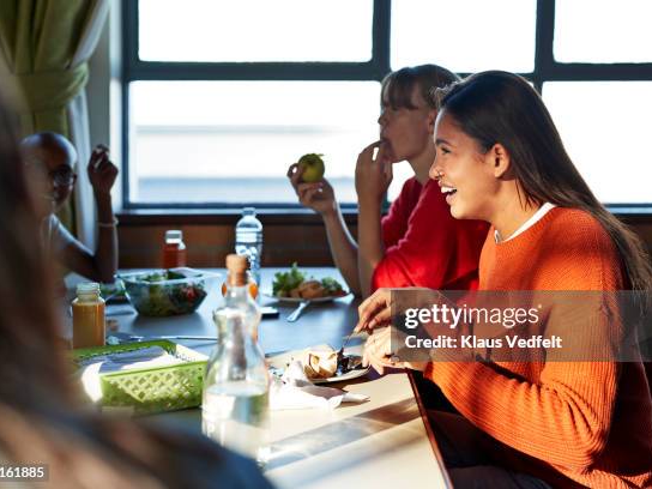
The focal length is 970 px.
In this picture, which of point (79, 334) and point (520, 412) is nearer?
point (520, 412)

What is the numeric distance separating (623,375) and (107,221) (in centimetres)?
178

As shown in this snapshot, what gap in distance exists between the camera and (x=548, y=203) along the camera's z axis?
161 cm

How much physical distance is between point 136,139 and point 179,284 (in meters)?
1.96

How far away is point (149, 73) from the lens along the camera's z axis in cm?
388

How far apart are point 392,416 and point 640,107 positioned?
9.94 ft

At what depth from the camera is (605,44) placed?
392cm

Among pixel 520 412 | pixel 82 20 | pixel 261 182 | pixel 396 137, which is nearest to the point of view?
pixel 520 412

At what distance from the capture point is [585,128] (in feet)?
13.4

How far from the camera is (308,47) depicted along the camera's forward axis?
3885 mm

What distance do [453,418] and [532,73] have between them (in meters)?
2.38

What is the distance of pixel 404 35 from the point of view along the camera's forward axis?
152 inches

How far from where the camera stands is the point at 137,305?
85.4 inches

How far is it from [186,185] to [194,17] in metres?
1.42

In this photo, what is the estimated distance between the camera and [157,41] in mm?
3886

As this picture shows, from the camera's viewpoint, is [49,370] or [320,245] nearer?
[49,370]

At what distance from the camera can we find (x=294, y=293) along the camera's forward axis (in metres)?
2.47

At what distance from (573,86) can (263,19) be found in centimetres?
128

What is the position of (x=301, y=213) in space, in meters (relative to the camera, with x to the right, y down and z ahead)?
(-0.10, -0.12, 3.76)

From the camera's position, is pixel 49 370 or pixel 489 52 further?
pixel 489 52

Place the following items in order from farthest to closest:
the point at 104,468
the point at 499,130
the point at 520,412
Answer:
the point at 499,130 > the point at 520,412 > the point at 104,468

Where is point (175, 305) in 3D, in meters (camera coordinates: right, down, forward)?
(-0.34, 0.14, 2.17)

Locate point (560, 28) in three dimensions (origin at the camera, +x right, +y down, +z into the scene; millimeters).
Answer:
(933, -861, 3864)
